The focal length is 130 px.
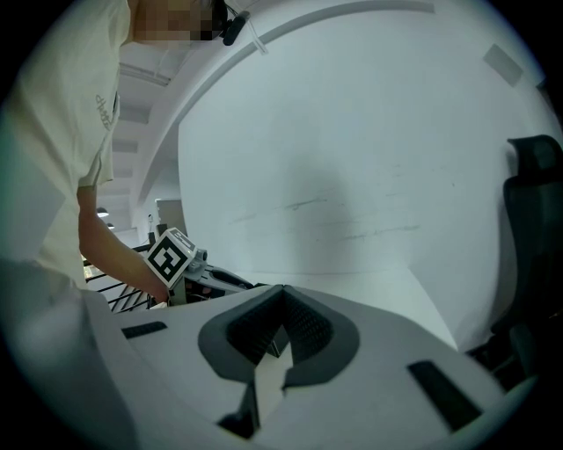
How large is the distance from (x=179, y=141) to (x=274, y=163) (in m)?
1.124

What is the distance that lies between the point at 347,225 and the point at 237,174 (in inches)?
21.41

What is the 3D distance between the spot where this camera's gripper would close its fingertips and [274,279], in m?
0.473

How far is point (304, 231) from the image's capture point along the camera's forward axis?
504 mm

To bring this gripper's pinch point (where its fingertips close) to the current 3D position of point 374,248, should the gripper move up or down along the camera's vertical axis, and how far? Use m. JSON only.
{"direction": "down", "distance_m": 0.028}

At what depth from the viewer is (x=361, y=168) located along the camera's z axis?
378 mm

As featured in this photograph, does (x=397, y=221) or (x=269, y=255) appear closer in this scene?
(x=397, y=221)

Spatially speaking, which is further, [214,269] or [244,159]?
[244,159]

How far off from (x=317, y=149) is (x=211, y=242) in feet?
2.639

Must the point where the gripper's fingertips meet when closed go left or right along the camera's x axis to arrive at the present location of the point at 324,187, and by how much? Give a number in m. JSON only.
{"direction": "right", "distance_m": 0.151}

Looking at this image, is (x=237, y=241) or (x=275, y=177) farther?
(x=237, y=241)

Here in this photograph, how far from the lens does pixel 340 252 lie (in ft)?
1.472

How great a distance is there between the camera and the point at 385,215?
36.5cm

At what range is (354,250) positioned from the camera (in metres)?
0.426

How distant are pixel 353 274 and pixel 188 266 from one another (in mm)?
485

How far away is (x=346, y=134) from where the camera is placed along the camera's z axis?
1.248ft

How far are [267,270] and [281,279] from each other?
10.8 cm

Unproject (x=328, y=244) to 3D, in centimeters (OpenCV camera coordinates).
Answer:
(16.6, 7.5, 46.6)

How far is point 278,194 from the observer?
0.535m

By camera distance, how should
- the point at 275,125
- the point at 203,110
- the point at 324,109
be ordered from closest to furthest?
1. the point at 324,109
2. the point at 275,125
3. the point at 203,110

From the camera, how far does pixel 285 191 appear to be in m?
0.517

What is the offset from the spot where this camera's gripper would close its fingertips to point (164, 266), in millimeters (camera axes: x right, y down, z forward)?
(-177, 14, 56)

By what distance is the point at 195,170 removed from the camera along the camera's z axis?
0.810m

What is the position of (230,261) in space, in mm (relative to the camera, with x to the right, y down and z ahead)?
(-308, 222, 745)

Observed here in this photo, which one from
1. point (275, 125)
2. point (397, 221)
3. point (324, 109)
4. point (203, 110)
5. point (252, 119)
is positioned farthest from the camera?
point (203, 110)

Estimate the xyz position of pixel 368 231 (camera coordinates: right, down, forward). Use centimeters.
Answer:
(28.2, 2.5, 39.7)

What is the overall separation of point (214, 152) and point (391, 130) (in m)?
0.864
